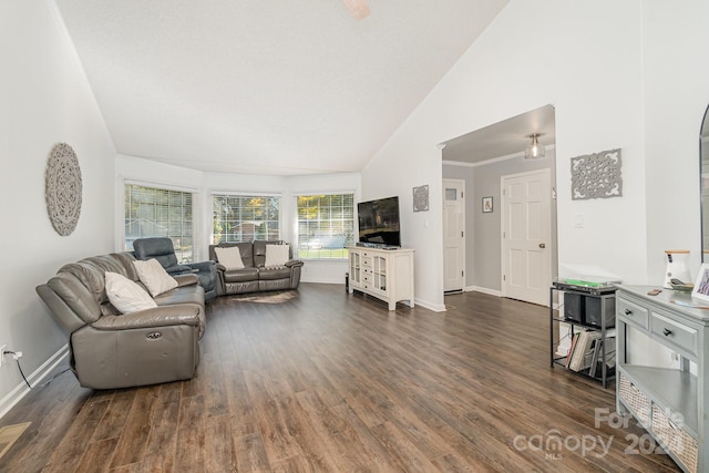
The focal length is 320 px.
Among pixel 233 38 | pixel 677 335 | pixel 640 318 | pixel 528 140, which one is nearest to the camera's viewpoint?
pixel 677 335

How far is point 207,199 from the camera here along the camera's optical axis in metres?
6.48

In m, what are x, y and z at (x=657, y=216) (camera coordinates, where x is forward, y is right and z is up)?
(2.16, 2.04, 0.13)

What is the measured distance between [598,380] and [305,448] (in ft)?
7.03

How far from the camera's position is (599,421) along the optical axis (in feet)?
6.11

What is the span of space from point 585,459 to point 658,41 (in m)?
2.59

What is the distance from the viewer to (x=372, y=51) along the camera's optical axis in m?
3.61

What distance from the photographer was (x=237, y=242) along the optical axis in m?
6.68

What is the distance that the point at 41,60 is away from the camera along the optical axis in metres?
2.53

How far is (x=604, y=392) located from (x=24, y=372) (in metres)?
4.06

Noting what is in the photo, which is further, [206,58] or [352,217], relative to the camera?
[352,217]

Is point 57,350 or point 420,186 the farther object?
point 420,186

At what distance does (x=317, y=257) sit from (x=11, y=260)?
16.6 ft

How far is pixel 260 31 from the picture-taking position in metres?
3.16

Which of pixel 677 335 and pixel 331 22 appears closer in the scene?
pixel 677 335

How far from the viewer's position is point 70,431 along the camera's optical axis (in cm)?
182

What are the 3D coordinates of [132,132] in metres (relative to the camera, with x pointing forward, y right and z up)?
(4.46, -3.09, 1.45)

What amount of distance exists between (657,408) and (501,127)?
9.23ft

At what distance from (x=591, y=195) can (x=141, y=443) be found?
3422 millimetres

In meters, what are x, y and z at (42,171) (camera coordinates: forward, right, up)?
(2.55, -2.48, 0.52)

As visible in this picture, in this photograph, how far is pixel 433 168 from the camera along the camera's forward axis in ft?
14.3

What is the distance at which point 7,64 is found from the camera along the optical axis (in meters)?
2.07

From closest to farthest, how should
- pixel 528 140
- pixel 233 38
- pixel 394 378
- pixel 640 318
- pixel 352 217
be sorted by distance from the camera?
pixel 640 318
pixel 394 378
pixel 233 38
pixel 528 140
pixel 352 217
